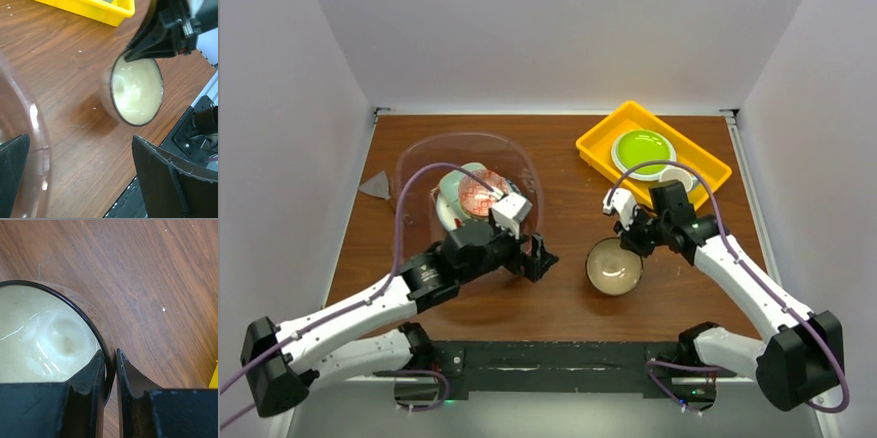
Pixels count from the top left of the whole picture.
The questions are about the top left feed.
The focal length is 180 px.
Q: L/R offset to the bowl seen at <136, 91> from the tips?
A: 4.0 in right
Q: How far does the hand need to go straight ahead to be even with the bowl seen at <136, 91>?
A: 7.0 in
